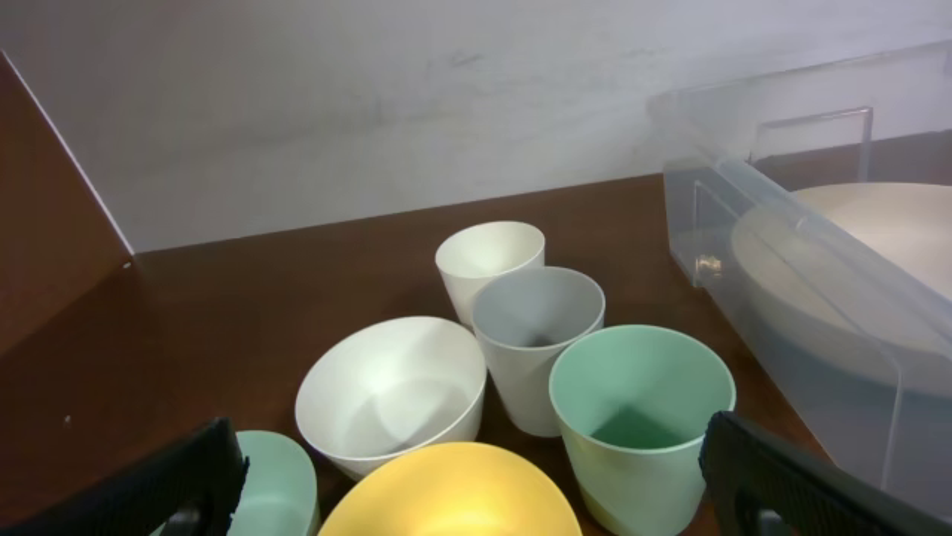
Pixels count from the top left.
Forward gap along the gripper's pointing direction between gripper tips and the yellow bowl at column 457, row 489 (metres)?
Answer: About 0.100 metres
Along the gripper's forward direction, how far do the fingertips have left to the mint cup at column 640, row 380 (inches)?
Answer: About 5.2 inches
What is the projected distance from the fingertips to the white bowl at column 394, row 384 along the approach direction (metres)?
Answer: About 0.212 metres
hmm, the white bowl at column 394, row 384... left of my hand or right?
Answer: Left
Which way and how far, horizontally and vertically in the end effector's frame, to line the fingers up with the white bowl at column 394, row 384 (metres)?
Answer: 0.061 metres left and 0.161 metres down
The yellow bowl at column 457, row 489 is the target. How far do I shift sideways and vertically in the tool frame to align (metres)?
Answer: 0.010 metres left and 0.136 metres down
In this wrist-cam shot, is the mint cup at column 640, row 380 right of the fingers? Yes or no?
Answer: Yes
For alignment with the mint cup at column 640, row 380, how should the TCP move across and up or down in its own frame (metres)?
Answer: 0.086 metres right and 0.092 metres down
